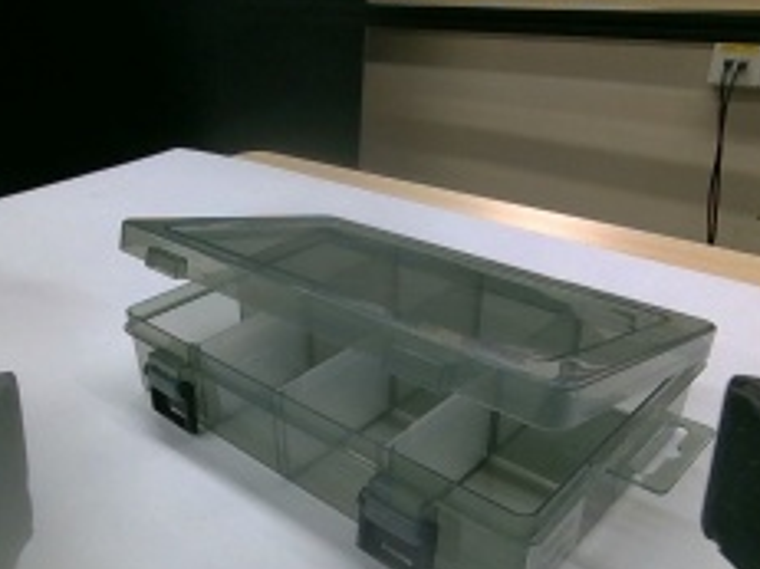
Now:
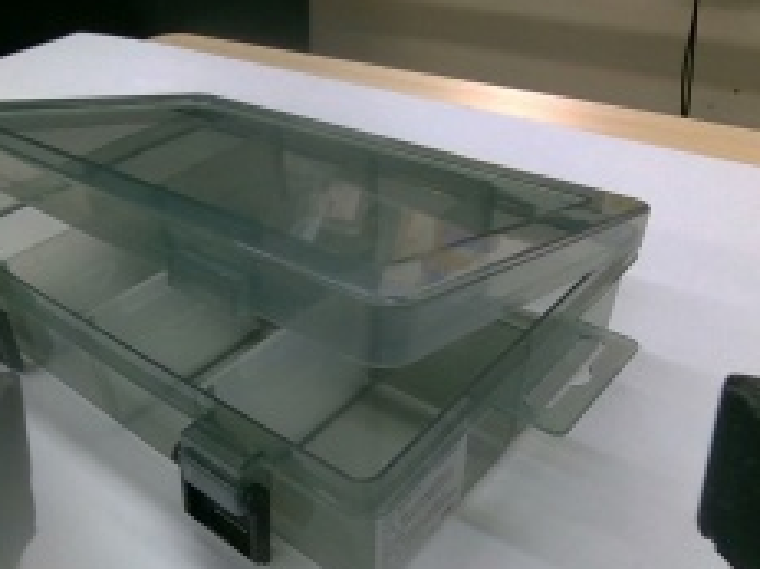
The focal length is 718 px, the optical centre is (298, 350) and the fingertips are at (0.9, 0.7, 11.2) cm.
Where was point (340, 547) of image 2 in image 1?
out of view
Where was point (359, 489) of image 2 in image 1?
[520, 522]
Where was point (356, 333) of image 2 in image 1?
[532, 406]
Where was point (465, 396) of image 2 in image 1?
[586, 463]
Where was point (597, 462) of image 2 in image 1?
[680, 525]
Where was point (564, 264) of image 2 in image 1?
[657, 367]
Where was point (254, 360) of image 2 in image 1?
[420, 428]
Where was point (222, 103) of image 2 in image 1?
[348, 224]
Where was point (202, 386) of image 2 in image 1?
[385, 444]
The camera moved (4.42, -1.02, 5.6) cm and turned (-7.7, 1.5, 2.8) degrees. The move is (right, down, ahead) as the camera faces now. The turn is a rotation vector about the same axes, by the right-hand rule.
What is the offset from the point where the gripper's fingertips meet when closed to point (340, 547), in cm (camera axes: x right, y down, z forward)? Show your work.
Match in image 1: out of view, so can't triangulate
Depth by eye ≈ 16.0 cm
Right of the camera = (x − centre x) × depth / focal length = (340 − 298) × 16.0 / 718 = 0.9 cm
Down from the camera = (y − centre y) × depth / focal length = (547 − 350) × 16.0 / 718 = 4.4 cm
Offset = (right, down, depth) − fingertips = (0.9, 4.4, 16.0) − (0.9, 0.7, 11.2) = (0.0, 3.7, 4.8) cm
Between the fingers? no
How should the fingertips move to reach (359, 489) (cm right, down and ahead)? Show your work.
Match in image 1: (520, 522)
Lens distortion: small
Corrected for the turn = (520, 522) rotated by (7.7, -1.5, -2.8) degrees = (501, 412)
Disparity in x = 501 − 359 = 142 px
Pixels from centre = 501 − 298 = 203 px
Depth = (focal length × move right − pixels from centre × move ahead) / disparity = (718 × 4.42 − 203 × 5.6) / 142 = (3173.56 − 1136.8) / 142 = 2036.76 / 142 = 14.3 cm
Right of the camera = (x − centre x) × depth / focal length = (359 − 298) × 14.3 / 718 = 1.2 cm
Down from the camera = (y − centre y) × depth / focal length = (489 − 350) × 14.3 / 718 = 2.8 cm
Offset = (right, down, depth) − fingertips = (1.2, 2.8, 14.3) − (0.9, 0.7, 11.2) = (0.3, 2.1, 3.1) cm
Between the fingers? no
